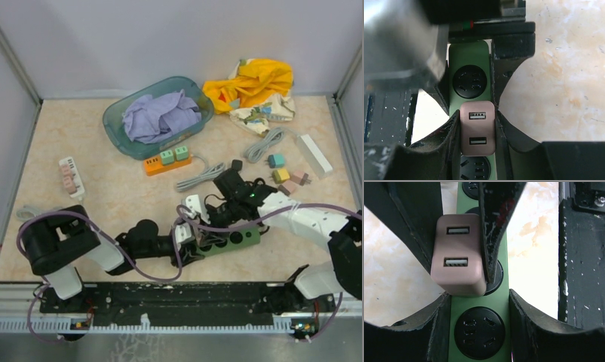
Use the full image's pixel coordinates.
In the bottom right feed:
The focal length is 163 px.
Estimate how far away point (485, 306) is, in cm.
12.3
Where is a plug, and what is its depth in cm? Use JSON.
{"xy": [458, 257], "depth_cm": 8.1}
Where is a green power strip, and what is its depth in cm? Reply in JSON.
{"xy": [480, 302], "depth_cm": 12.4}
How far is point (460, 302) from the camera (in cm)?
12.4
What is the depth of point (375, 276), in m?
0.173
